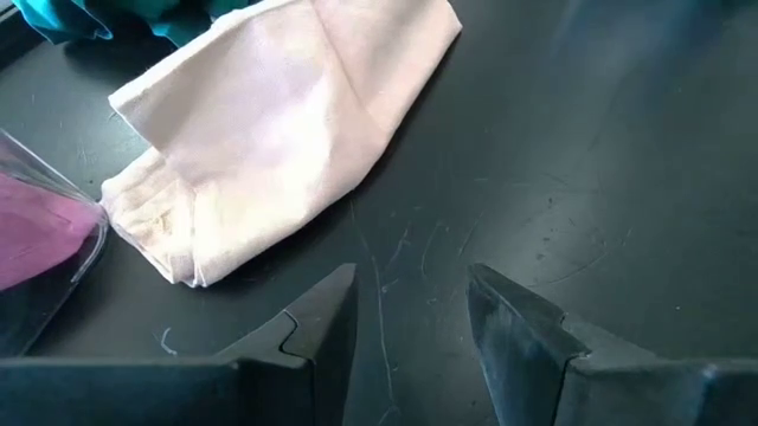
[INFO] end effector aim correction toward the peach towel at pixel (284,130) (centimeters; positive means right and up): -6.2, 2.9
